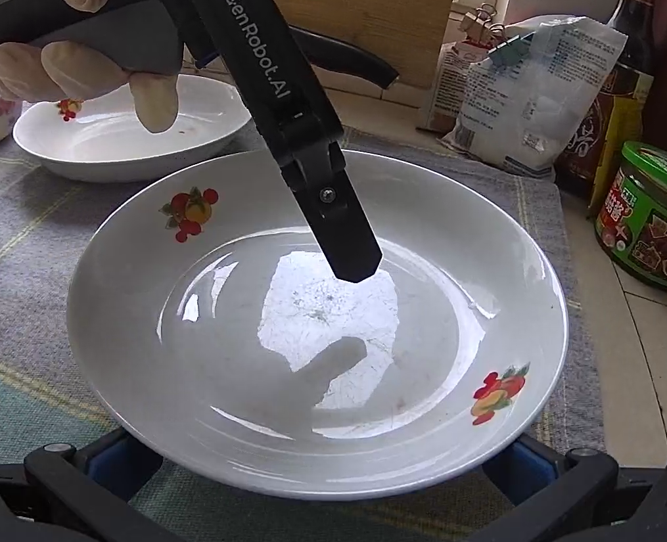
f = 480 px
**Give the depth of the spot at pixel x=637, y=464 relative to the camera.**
17.9 cm

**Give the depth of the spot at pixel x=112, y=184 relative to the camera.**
29.5 cm

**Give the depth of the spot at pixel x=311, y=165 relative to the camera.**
12.8 cm

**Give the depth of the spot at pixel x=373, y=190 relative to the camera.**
21.4 cm

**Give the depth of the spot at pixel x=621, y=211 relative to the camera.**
30.4 cm

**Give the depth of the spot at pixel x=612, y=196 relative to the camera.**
31.8 cm

